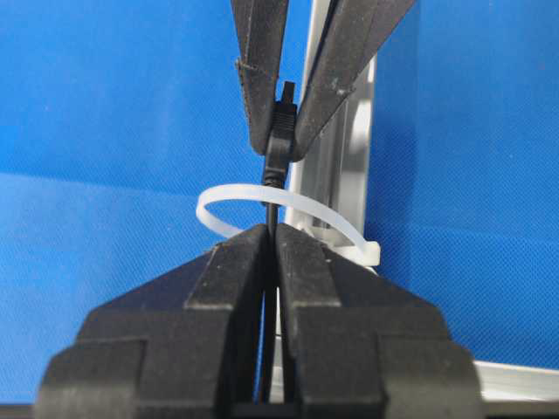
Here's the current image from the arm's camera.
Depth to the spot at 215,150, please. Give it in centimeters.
25.2 centimeters
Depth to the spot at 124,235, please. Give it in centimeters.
23.7 centimeters
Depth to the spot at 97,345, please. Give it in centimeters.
7.2 centimeters
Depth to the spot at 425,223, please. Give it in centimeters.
23.7 centimeters
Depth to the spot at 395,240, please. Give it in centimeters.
23.4 centimeters
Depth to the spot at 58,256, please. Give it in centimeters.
23.4 centimeters
